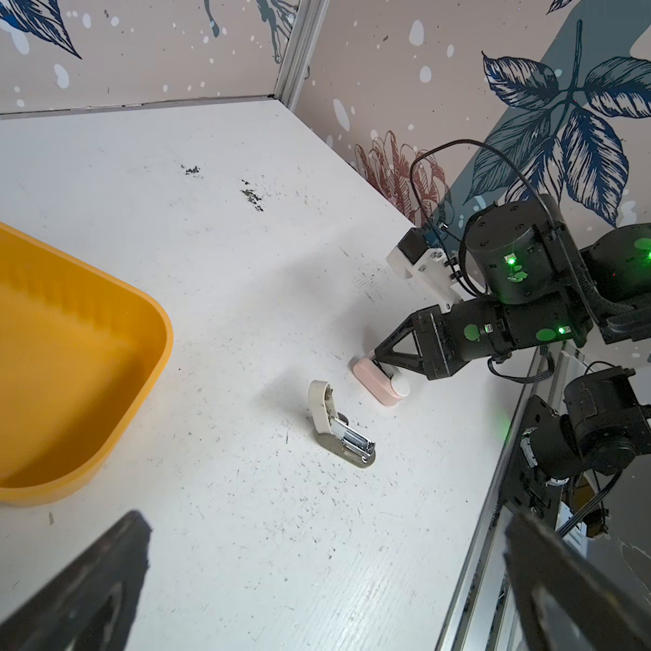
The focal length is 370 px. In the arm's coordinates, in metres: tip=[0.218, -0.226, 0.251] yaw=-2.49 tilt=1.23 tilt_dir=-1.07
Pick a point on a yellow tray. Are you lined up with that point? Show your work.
Yellow tray: at (1, 410)
Going straight down, the gripper lands at: (190, 622)
Gap right in the picture ≈ -0.167 m
Gap up in the picture ≈ 0.116 m
Picture right, in the arm's axes = (cos(yaw), sin(yaw)) = (cos(-2.49), sin(-2.49)) = (-0.795, -0.606)
Picture up, in the arm's axes = (-sin(yaw), cos(yaw)) = (0.606, -0.795)
Move = gap right × picture right + gap up × picture up = -0.167 × (-0.795, -0.606) + 0.116 × (0.606, -0.795) = (0.203, 0.009) m
Target = tip + move = (0.218, -0.226) + (0.203, 0.009) = (0.421, -0.217) m
Distance to move = √(0.203² + 0.009²) = 0.203 m
Lined up (within 0.02 m)? 0.203 ≥ 0.02, so no
